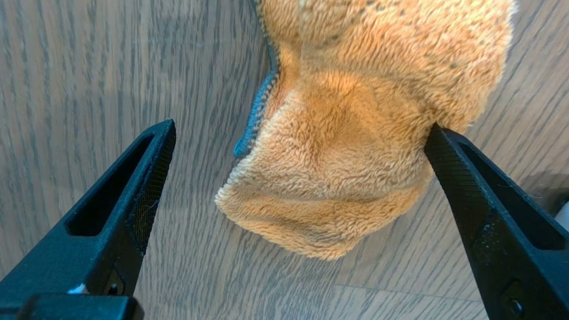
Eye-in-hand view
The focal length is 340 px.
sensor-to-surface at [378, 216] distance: 147mm
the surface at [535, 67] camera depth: 163mm
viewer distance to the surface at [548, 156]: 190mm
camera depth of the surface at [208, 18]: 150mm
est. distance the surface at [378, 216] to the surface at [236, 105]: 85mm
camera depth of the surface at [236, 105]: 171mm
